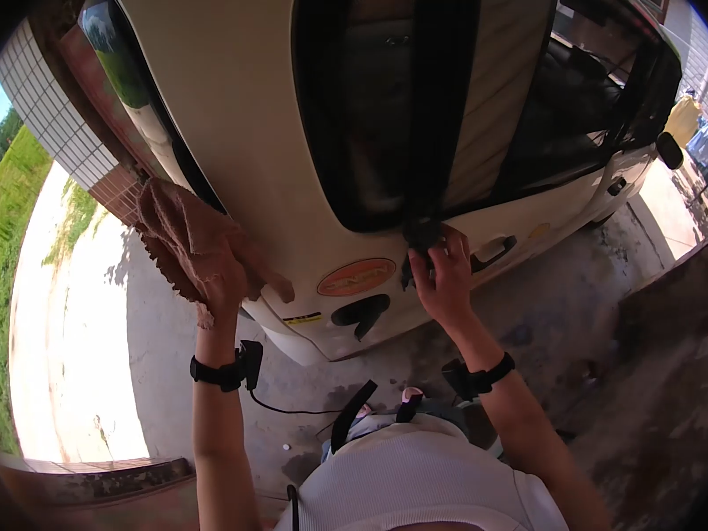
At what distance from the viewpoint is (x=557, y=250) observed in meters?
1.170

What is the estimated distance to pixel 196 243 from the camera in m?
0.194

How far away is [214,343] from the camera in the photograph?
0.284 m

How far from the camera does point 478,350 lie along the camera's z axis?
1.087ft

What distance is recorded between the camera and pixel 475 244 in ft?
1.624

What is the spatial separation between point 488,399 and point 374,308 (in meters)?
0.311

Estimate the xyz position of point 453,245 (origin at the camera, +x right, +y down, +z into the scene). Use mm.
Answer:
(132, -26, 347)

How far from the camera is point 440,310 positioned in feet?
1.116

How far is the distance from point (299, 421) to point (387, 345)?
61.3 centimetres

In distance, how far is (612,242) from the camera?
4.142 feet

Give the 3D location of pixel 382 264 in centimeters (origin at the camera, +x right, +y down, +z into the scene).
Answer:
(4.8, -0.2, 46.6)

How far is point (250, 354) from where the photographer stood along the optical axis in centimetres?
34.4

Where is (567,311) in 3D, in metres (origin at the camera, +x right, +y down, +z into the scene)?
(1.109, 0.243, 1.089)

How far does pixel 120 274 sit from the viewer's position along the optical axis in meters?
1.549

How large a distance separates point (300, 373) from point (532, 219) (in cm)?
120.5
